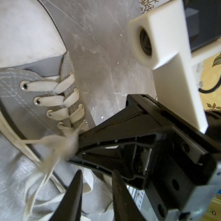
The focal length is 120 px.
the shoe at [25, 91] distance along gripper axis (centimetres):
3.4
the shoe at [25, 91] lateral offset from jaws (centimetres; use signs: + is right):
-5.8
